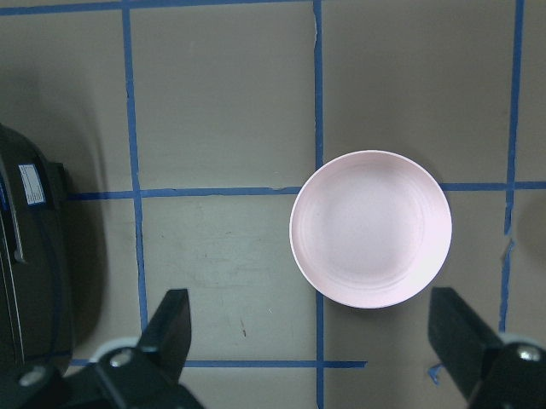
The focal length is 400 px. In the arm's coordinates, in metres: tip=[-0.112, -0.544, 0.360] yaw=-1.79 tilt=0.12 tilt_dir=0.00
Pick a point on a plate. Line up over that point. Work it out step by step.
Plate: at (370, 217)
Going straight down, the gripper lands at: (302, 209)
Gap right in the image ~ 0.087 m
Gap up in the image ~ -0.012 m
Image right, in the arm's axes = (cos(yaw), sin(yaw)) = (cos(-1.79), sin(-1.79)) = (-0.217, -0.976)
Image up, in the arm's axes = (-sin(yaw), cos(yaw)) = (0.976, -0.217)
Move = gap right * image right + gap up * image up = 0.087 * (-0.217, -0.976) + (-0.012) * (0.976, -0.217) = (-0.031, -0.082) m
Goal = tip + move = (-0.112, -0.544) + (-0.031, -0.082) = (-0.143, -0.626) m
Distance to move = sqrt((-0.031)**2 + (-0.082)**2) = 0.088 m
Lined up already (within 0.02 m)? 0.088 >= 0.02, so no
